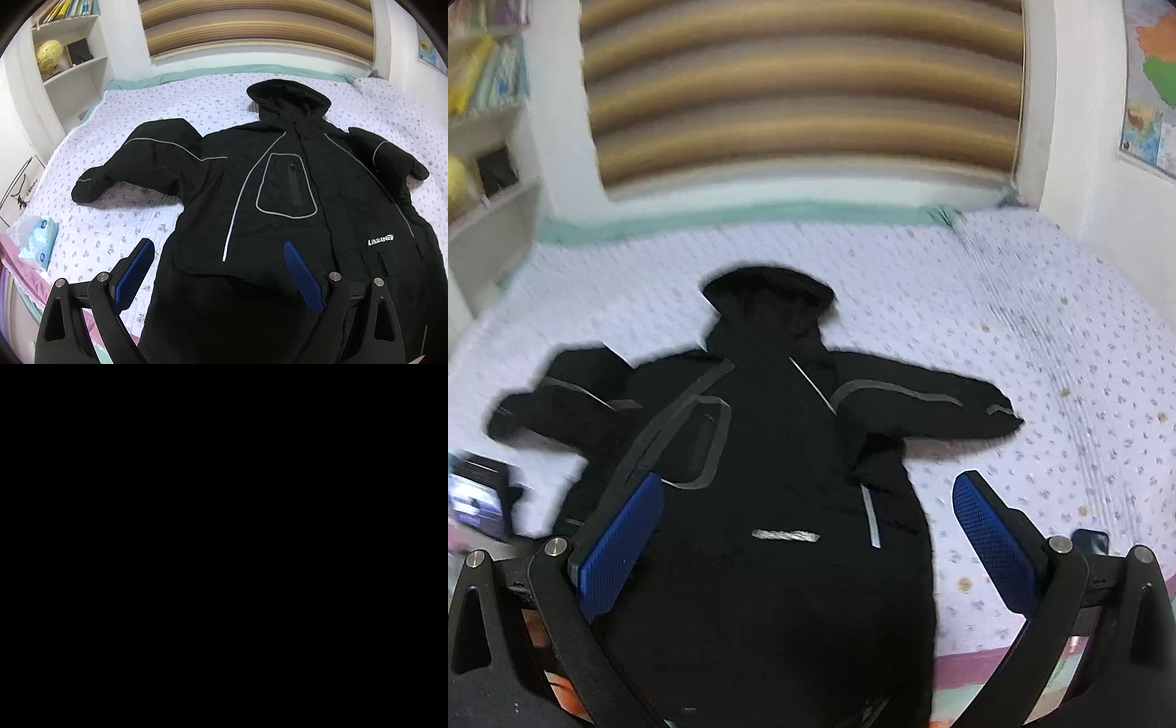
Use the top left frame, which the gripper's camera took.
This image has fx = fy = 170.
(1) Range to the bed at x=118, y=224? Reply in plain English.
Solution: In camera coordinates, the bed at x=118, y=224 has a depth of 0.308 meters.
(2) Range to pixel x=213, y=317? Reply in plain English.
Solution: In camera coordinates, pixel x=213, y=317 has a depth of 0.168 meters.
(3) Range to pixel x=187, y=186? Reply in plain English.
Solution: In camera coordinates, pixel x=187, y=186 has a depth of 0.277 meters.
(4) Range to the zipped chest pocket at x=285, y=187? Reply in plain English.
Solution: In camera coordinates, the zipped chest pocket at x=285, y=187 has a depth of 0.303 meters.
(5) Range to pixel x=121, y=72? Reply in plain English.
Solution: In camera coordinates, pixel x=121, y=72 has a depth of 0.821 meters.
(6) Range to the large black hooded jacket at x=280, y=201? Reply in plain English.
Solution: In camera coordinates, the large black hooded jacket at x=280, y=201 has a depth of 0.282 meters.
